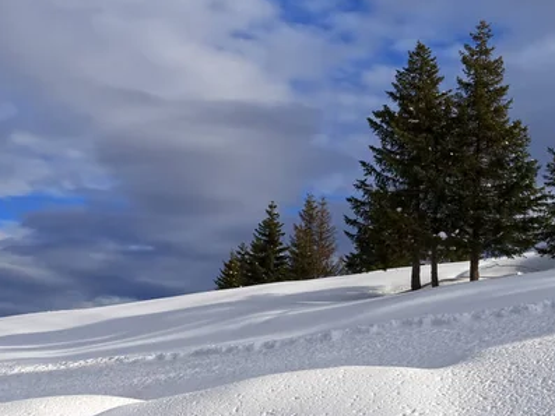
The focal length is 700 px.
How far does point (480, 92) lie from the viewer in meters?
25.2

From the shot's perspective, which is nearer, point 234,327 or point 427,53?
point 234,327

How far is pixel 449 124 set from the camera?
24620mm

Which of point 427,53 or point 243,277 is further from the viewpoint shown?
point 243,277

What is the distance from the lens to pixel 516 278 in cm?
1689

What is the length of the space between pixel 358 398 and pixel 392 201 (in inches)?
699

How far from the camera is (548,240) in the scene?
29792mm

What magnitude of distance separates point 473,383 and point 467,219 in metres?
17.1

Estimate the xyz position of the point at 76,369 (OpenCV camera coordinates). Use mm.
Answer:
(-4004, 3211, 13955)

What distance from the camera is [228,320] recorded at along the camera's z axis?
1820cm

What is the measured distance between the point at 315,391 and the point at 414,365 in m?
3.83

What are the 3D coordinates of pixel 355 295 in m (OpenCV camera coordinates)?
(2.74, 3.05, 24.46)

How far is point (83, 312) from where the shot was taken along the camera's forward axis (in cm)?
2401

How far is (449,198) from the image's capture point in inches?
939

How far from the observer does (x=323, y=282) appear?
27114mm

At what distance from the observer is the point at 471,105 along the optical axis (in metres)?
25.1

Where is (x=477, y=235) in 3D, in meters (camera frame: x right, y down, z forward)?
(6.90, 0.94, 24.08)

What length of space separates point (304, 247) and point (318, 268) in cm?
251

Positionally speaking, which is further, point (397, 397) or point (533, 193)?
point (533, 193)

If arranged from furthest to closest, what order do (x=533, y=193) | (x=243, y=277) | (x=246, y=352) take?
(x=243, y=277) > (x=533, y=193) > (x=246, y=352)

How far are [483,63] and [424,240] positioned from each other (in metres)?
7.66

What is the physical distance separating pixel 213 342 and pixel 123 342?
323 centimetres

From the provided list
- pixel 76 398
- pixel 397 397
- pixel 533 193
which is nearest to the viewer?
pixel 397 397
